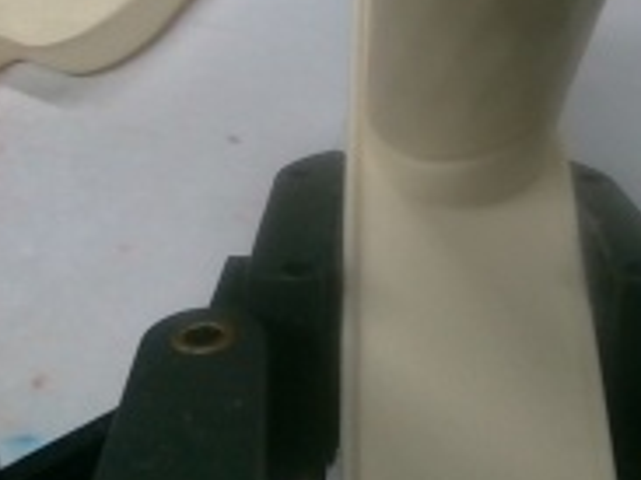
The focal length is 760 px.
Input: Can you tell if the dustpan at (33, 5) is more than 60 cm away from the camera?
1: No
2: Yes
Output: 1
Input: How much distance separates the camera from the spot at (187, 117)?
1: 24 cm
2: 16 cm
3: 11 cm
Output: 1
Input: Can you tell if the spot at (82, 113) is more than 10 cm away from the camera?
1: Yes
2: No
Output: 1
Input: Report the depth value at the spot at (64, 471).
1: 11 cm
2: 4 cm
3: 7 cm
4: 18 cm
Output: 3
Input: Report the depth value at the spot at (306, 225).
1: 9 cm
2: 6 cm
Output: 1
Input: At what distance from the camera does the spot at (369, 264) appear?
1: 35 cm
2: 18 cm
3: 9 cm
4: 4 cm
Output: 3
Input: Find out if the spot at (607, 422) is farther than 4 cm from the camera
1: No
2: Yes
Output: 2
